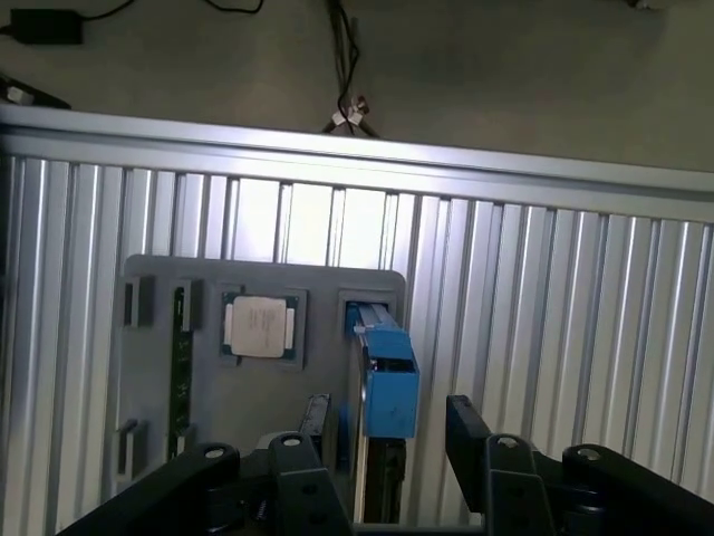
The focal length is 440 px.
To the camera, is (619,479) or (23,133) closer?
(619,479)

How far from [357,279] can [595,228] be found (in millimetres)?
183

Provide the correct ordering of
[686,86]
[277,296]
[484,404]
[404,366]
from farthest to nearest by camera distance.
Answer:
[686,86] → [484,404] → [277,296] → [404,366]

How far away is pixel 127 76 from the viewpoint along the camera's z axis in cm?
113.0

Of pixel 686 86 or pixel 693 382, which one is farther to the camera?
pixel 686 86

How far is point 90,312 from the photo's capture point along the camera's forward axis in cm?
32.6

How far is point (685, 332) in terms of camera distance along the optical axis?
33.1 cm

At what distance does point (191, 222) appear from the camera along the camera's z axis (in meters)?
0.324

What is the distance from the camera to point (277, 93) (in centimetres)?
113.5

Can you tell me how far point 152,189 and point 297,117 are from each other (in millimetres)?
882

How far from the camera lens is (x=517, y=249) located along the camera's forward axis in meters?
0.328

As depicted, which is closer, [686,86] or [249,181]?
[249,181]

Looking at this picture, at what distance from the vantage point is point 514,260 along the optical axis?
0.328m

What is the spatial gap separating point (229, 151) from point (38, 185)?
5.69 inches

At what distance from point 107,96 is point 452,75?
2.951 feet

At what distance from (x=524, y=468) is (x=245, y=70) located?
122.8cm

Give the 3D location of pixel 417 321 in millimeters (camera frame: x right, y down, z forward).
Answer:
(46, 36, 329)

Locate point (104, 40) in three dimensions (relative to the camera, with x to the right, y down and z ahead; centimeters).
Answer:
(-65.4, -60.2, 112.5)

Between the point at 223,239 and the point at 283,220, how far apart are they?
0.154ft

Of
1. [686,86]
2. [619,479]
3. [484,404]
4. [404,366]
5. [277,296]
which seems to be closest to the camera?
[619,479]

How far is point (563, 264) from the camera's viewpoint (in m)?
0.328

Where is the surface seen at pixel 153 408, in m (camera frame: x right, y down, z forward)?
(-0.151, 0.100, 0.323)

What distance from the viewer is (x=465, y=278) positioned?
0.328 metres
